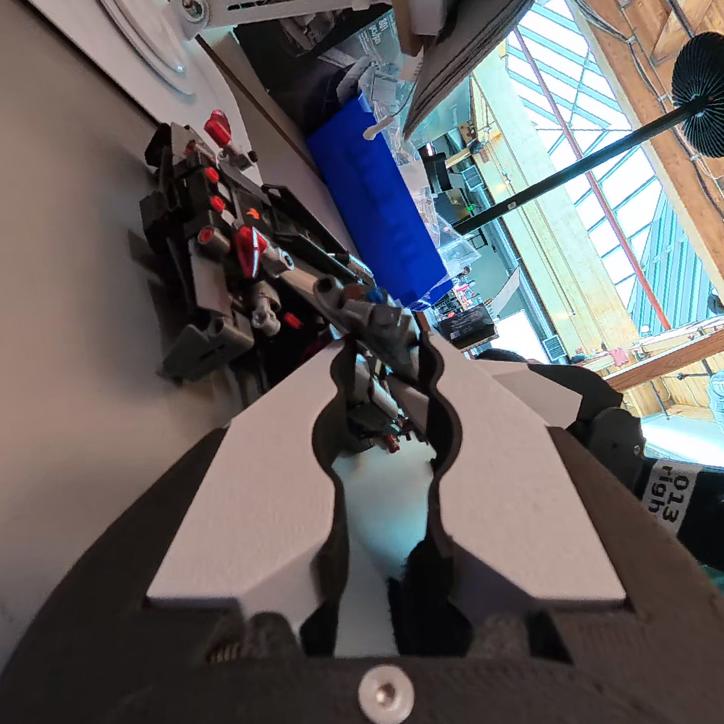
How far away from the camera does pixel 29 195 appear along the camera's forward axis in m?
0.152

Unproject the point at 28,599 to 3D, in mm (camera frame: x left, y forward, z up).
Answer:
(70, 97, -51)

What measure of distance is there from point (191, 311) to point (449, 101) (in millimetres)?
764

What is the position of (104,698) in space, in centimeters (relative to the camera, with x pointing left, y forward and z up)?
(3.0, 5.2, -4.0)

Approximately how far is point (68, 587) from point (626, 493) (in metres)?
0.089

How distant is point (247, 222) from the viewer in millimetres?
185

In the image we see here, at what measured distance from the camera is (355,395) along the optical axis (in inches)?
8.90

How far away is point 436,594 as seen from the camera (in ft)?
0.826

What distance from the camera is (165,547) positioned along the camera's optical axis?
7.0cm

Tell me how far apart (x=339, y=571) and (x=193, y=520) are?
0.025 m

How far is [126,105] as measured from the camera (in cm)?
23.7

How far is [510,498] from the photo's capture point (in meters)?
0.075

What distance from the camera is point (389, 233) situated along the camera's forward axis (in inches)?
25.45

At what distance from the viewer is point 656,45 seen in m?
3.789

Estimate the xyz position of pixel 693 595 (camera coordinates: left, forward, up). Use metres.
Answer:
(-0.047, 0.058, -0.033)
